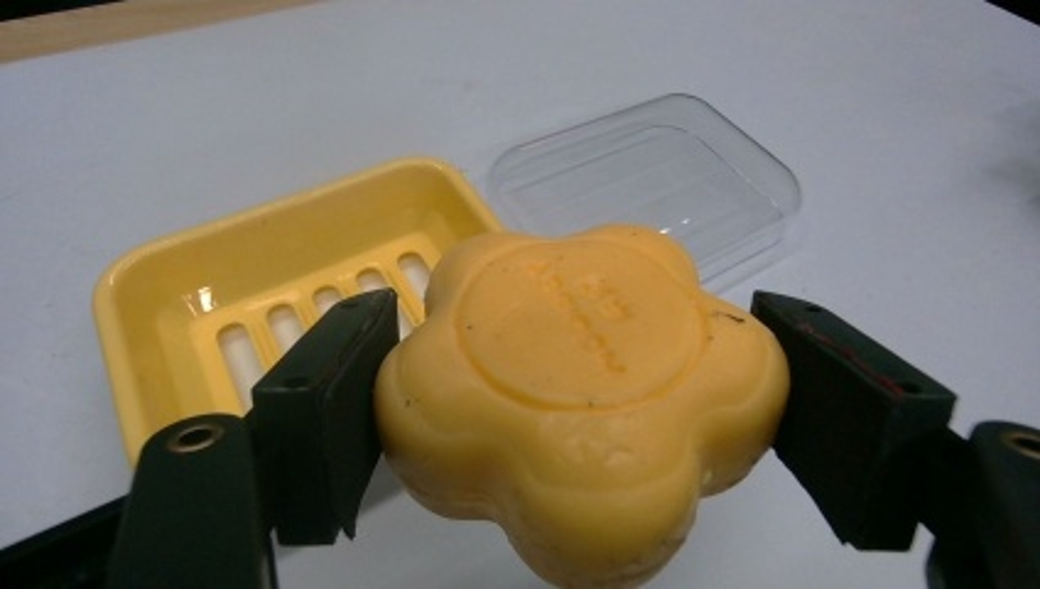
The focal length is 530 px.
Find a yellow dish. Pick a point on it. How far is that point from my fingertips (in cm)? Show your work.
Where the fingertips would meet: at (565, 330), depth ≈ 11.4 cm
Yellow dish: at (212, 298), depth ≈ 19.2 cm
Forward = object depth − fingertip depth = 19.2 − 11.4 = 7.8 cm
Right of the fingertips ≈ -12.1 cm
Down from the fingertips ≈ -0.6 cm
Straight-line distance = √(forward² + right² + down²) = √(7.8² + (-12.1)² + (-0.6)²) = 14.4 cm
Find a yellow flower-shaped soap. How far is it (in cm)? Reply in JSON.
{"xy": [582, 386], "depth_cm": 6.8}
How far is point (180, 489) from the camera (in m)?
0.06
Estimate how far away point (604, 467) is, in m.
0.06
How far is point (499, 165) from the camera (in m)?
0.26
